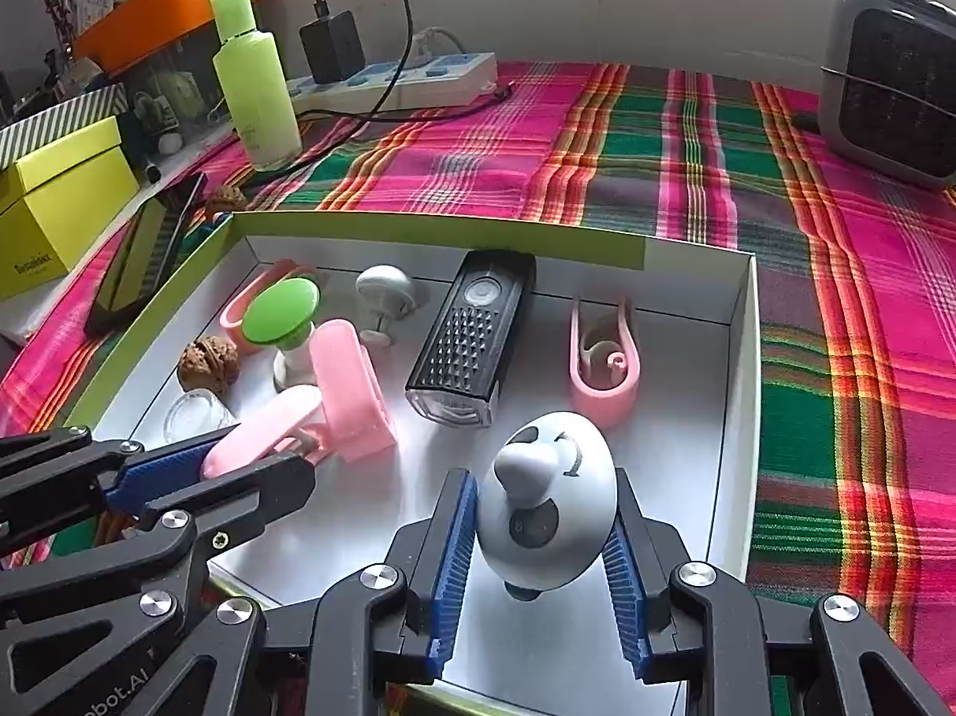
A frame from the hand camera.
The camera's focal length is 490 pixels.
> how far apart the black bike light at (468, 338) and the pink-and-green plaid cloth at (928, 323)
0.202 meters
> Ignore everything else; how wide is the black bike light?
0.027 meters
